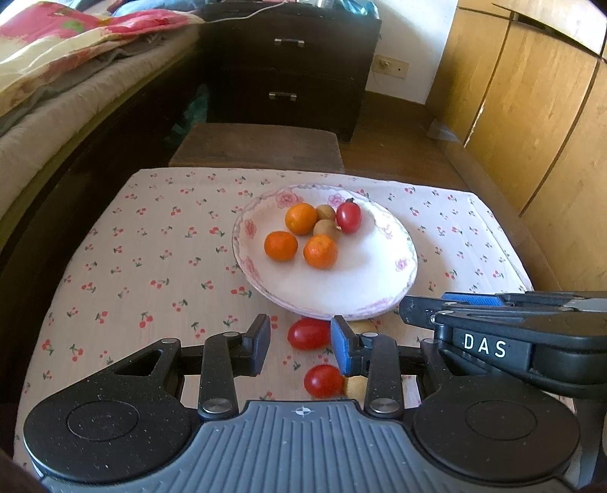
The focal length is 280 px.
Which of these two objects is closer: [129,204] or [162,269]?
[162,269]

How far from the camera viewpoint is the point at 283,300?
0.224 meters

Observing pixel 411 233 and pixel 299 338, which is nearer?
pixel 299 338

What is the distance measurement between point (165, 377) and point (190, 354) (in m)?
0.021

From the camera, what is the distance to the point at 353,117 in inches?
37.05

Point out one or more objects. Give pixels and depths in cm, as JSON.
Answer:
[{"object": "plate", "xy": [379, 281], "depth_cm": 28.1}, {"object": "worktop", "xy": [133, 266], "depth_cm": 25.9}]

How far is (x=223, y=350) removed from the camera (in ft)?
0.294

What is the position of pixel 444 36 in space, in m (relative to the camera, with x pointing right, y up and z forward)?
(0.681, 1.058, 0.925)

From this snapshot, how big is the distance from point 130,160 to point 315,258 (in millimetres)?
407

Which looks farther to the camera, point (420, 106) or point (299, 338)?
point (420, 106)

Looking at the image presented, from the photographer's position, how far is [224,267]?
280mm

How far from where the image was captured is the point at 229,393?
6.6 cm

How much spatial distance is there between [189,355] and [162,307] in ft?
0.566

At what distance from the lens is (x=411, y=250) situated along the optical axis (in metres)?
0.284

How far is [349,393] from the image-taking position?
0.646 feet

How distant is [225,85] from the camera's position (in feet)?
2.657

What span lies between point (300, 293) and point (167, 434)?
217 millimetres

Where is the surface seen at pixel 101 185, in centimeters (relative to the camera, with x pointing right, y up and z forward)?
(-30.5, 10.9, 34.3)
